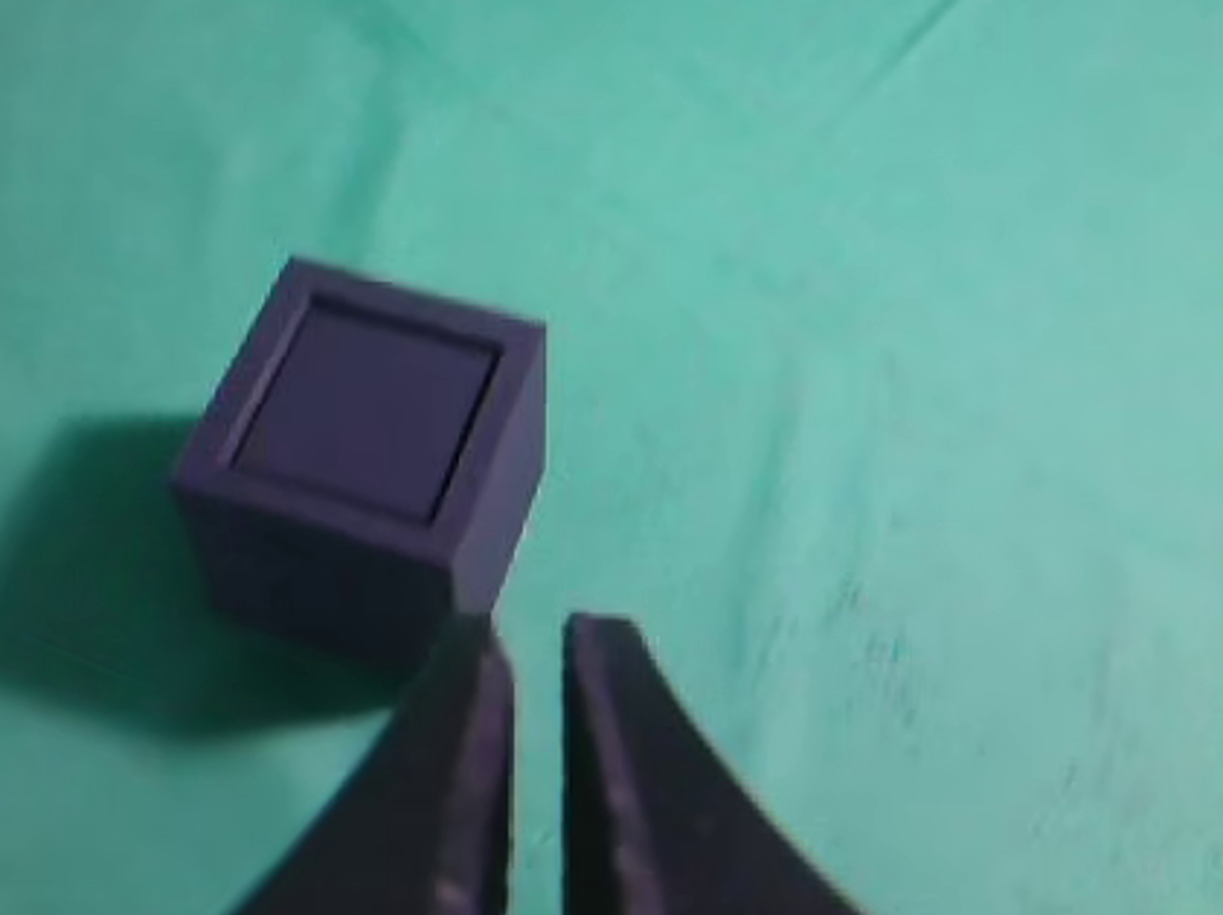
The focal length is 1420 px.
Verify: width of the flat purple-navy square at (361, 413) > 10cm?
A: No
B: Yes
A: No

Need depth of the flat purple-navy square at (361, 413) from the camera.
A: 144.8cm
B: 74.6cm
C: 38.4cm
D: 281.0cm
C: 38.4cm

